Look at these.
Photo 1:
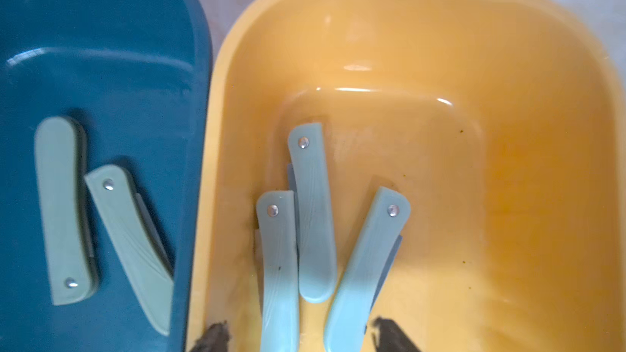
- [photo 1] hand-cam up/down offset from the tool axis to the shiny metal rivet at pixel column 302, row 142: up 0.048m
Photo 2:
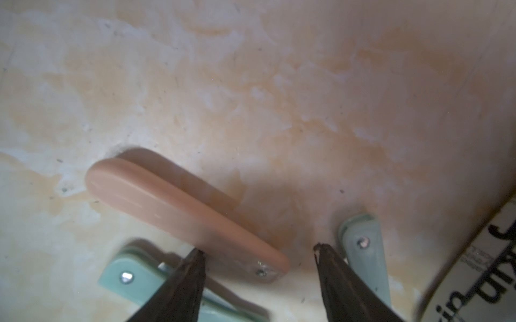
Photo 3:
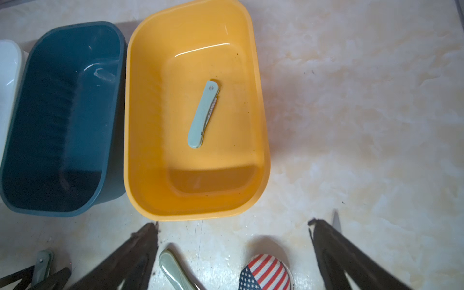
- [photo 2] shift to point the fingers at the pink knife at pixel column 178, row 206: left 0.036m; up 0.034m
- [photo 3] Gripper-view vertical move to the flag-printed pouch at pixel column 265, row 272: down
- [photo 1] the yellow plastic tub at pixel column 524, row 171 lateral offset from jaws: right 0.120m
